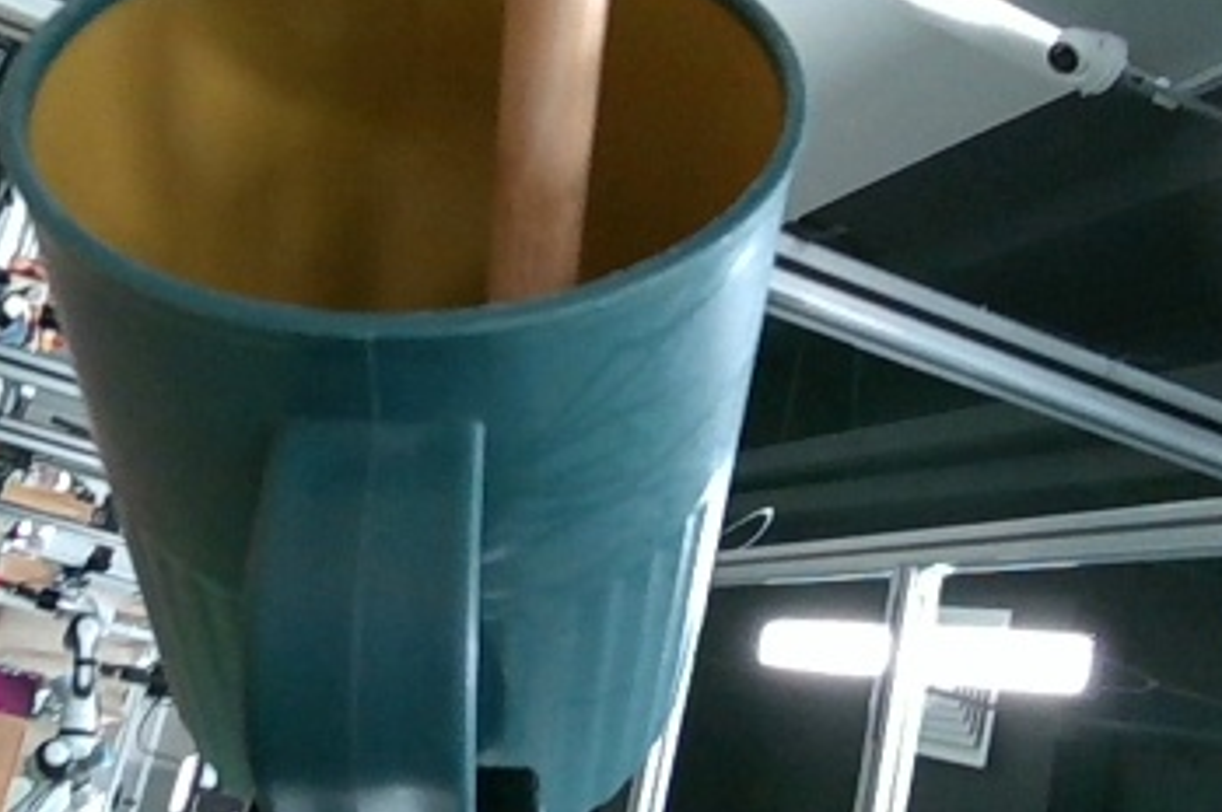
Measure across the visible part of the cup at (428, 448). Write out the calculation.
Physical span ≈ 6.1 cm
Opposite edges: (130, 542), (754, 346)
Apparent span = √((754 − 130)² + (542 − 346)²) = 654 px
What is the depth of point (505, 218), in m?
0.133
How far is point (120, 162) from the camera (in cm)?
13.9
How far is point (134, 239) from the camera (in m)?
0.143
